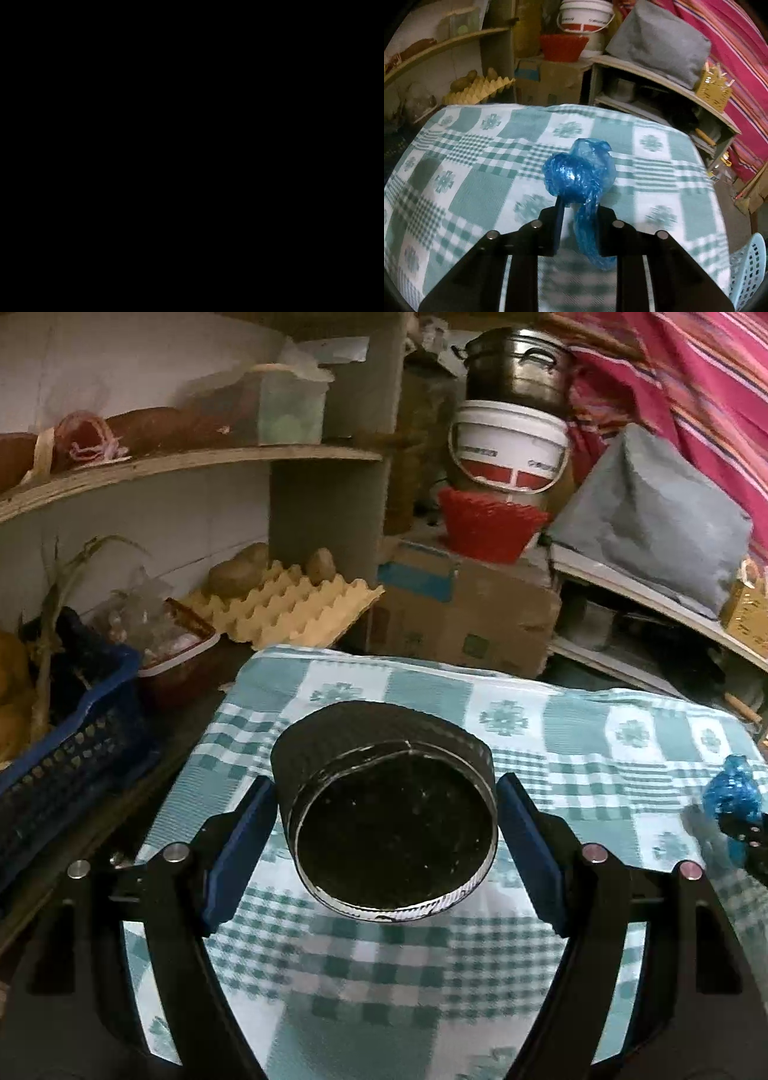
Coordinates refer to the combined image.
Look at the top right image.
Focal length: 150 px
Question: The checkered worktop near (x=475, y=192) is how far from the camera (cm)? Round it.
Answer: 16

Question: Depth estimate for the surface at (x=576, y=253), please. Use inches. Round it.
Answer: 5

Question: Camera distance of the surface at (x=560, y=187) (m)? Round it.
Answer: 0.10

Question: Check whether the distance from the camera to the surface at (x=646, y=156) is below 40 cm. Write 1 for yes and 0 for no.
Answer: 1

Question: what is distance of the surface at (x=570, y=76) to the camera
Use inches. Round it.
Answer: 19

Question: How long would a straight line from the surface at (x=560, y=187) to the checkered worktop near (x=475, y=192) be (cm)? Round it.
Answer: 14

